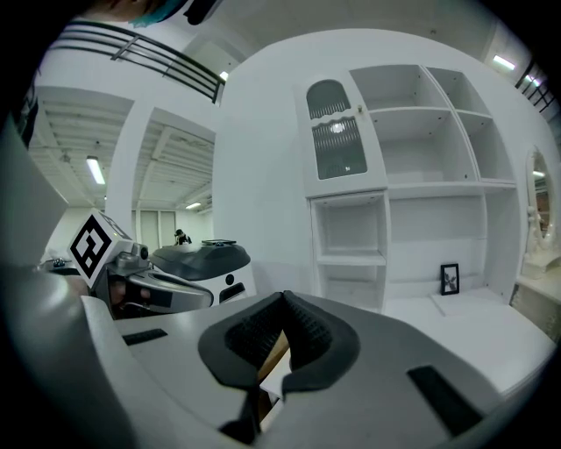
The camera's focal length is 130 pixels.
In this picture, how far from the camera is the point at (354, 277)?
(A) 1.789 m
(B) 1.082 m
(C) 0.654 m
(C) 0.654 m
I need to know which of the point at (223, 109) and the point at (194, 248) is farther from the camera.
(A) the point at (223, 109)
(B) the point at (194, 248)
(A) the point at (223, 109)
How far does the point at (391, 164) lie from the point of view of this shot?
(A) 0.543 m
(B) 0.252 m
(A) 0.543 m
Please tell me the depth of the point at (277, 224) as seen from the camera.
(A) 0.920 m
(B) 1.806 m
(A) 0.920 m
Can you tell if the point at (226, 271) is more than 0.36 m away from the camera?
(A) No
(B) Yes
(B) Yes
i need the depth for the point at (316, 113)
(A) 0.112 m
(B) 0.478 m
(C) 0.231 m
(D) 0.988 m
(B) 0.478 m
